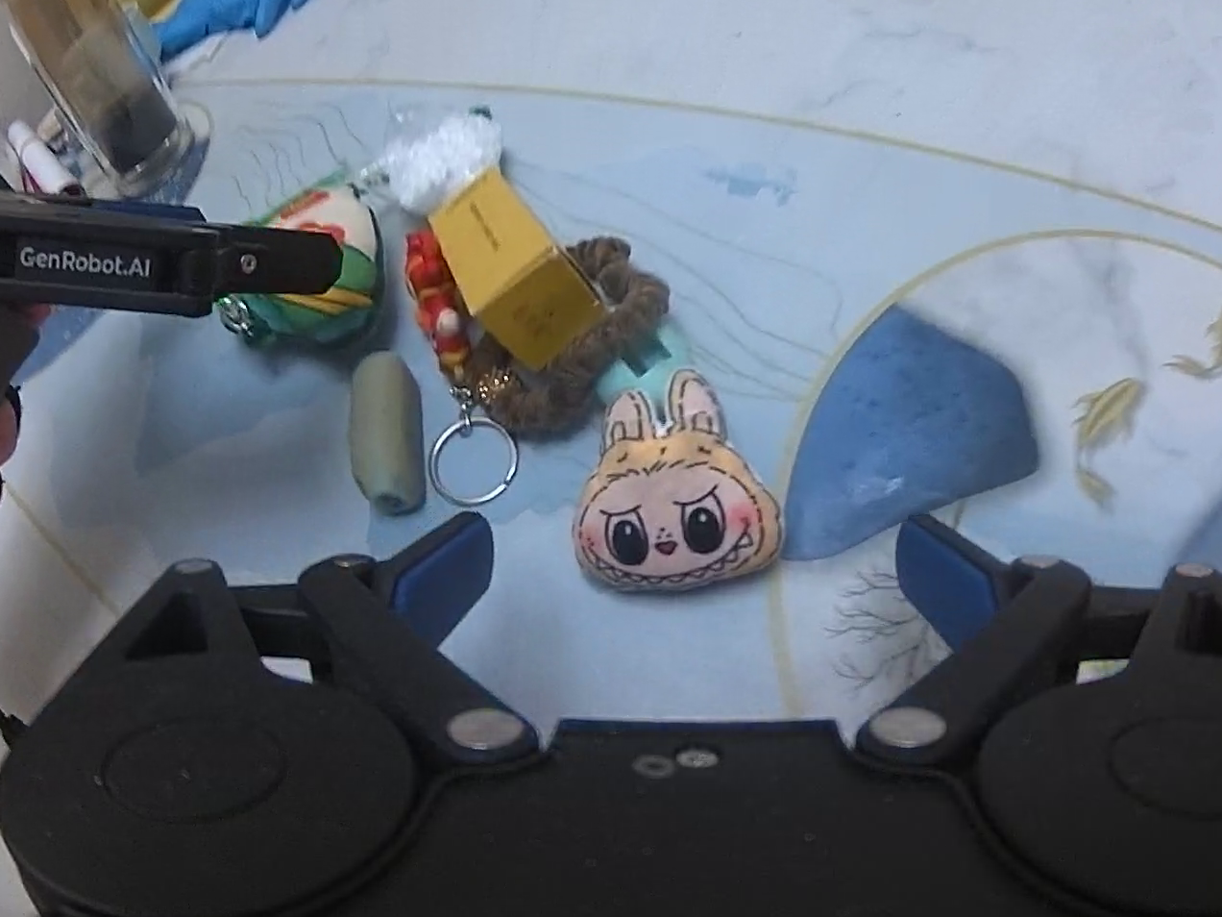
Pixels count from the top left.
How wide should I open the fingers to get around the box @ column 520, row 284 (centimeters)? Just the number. 3.1
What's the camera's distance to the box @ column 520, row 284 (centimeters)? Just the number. 19.3
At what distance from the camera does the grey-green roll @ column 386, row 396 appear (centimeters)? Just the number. 20.9
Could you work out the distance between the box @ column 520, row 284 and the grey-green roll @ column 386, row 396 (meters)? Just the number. 0.060
